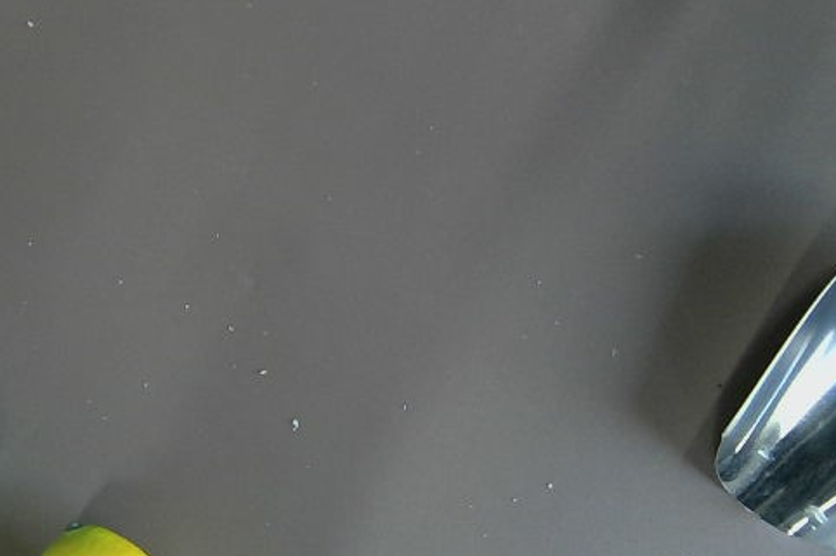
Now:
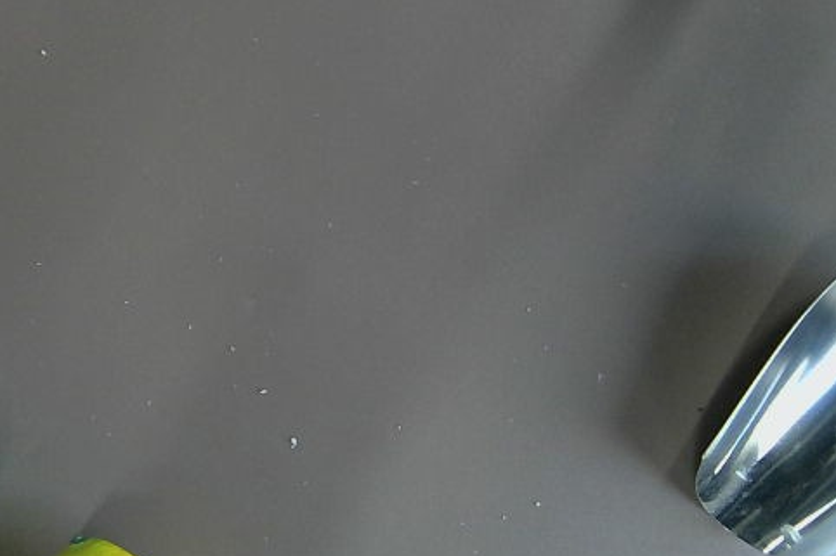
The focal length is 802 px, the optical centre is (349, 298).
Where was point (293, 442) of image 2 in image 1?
[295, 424]
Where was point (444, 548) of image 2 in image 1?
[453, 532]
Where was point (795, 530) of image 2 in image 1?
[820, 511]
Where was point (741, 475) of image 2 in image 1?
[763, 454]
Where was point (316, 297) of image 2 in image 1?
[316, 273]
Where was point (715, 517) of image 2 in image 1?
[736, 497]
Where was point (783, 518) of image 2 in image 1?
[807, 499]
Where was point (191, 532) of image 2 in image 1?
[191, 518]
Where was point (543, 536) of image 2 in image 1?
[556, 518]
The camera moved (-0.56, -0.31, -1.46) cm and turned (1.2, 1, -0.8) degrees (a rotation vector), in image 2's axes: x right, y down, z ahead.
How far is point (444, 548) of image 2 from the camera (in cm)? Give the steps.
Match in image 1: (453, 532)
Lens distortion: small
With the camera's turn undone = (453, 532) rotated by (-1.2, -1, 0.8) degrees = (436, 551)
Shift in x = 436 − 444 = -8 px, too small to triangulate
Depth ≈ 36.3 cm
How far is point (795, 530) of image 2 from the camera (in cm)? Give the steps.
Match in image 1: (820, 511)
Lens distortion: small
With the camera's turn undone = (820, 511) rotated by (-1.2, -1, 0.8) degrees = (801, 533)
Shift in x = 801 − 795 = 6 px, too small to triangulate
Depth ≈ 33.8 cm
